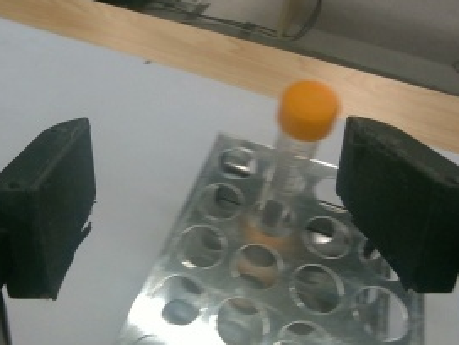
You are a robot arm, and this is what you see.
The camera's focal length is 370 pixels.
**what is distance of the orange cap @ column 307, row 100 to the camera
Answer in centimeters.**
12.9

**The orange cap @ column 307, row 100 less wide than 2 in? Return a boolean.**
True

